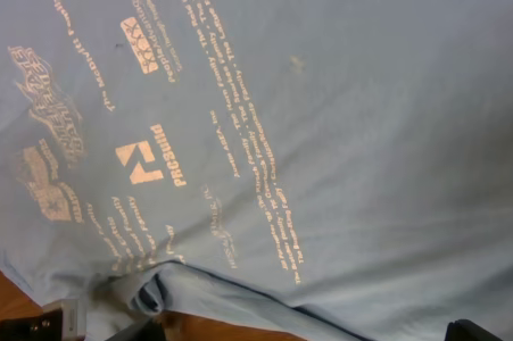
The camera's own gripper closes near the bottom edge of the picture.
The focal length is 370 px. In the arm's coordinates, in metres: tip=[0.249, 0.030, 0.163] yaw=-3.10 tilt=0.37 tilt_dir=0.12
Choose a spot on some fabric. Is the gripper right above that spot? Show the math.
Fabric: pixel (346, 174)
Where the gripper would land: (400, 147)
Gap right in the image ≈ -0.035 m
Gap up in the image ≈ -0.025 m
Image right, in the arm's axes = (cos(yaw), sin(yaw)) = (cos(-3.10), sin(-3.10)) = (-0.999, -0.042)
Image up, in the arm's axes = (-sin(yaw), cos(yaw)) = (0.042, -0.999)
Move = gap right · image right + gap up · image up = -0.035 · (-0.999, -0.042) + (-0.025) · (0.042, -0.999) = (0.034, 0.026) m
Target = tip + move = (0.249, 0.030) + (0.034, 0.026) = (0.283, 0.056) m
Distance to move = √(0.034² + 0.026²) = 0.043 m
Lined up (within 0.02 m)? 0.043 ≥ 0.02, so no
